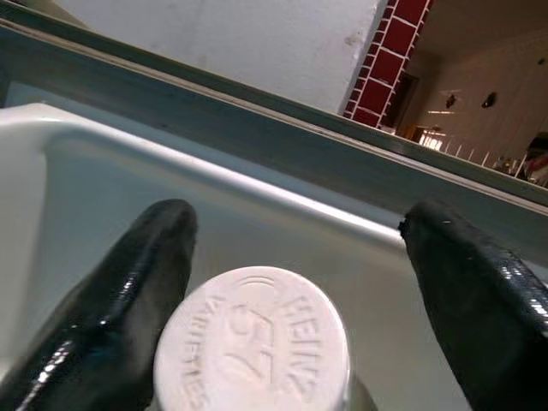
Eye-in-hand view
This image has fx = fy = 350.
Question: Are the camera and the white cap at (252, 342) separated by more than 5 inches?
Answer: no

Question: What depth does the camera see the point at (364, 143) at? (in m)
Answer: roughly 0.160 metres

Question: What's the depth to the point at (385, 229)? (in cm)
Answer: roughly 14.9 centimetres

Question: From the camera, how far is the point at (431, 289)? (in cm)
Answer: roughly 8.5 centimetres

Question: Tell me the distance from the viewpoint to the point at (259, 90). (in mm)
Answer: roughly 163 millimetres

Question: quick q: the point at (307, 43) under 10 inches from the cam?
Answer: no

